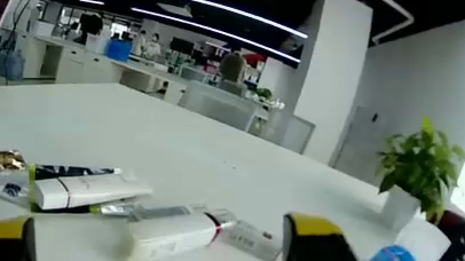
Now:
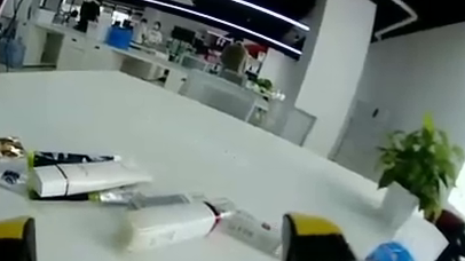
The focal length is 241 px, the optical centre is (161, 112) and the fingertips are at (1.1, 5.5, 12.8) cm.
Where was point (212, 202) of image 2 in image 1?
[213, 212]
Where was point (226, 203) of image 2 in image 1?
[226, 213]
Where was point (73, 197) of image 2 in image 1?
[75, 210]
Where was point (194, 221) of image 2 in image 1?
[195, 232]
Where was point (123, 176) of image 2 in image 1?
[123, 189]
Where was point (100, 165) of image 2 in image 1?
[101, 178]
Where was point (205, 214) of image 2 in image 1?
[206, 224]
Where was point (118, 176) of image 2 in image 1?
[119, 189]
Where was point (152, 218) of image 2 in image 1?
[153, 229]
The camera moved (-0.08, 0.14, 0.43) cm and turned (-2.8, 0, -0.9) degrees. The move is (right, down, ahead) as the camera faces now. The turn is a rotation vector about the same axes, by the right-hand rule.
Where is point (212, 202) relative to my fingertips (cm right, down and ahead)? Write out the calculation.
Match in image 1: (213, 212)
Lens distortion: small
With the camera's turn undone = (213, 212) rotated by (2.8, 0, 0.9) degrees = (211, 199)
Disparity in y = 199 - 202 = -3 px, too small to triangulate
Estimated depth ≈ 31.0 cm
Right of the camera ≈ 7.1 cm
Down from the camera ≈ 12.3 cm
Offset = (right, down, depth) - fingertips = (7.1, 12.3, 31.0) - (1.1, 5.5, 12.8) = (6.0, 6.8, 18.2) cm
Would the fingertips close on that exact spot? no
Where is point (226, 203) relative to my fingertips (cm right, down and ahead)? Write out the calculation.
Match in image 1: (226, 213)
Lens distortion: too large to triangulate
Estimated depth ≈ 31.9 cm
Right of the camera ≈ 9.3 cm
Down from the camera ≈ 12.9 cm
Offset = (right, down, depth) - fingertips = (9.3, 12.9, 31.9) - (1.1, 5.5, 12.8) = (8.2, 7.4, 19.1) cm
Would the fingertips close on that exact spot? no
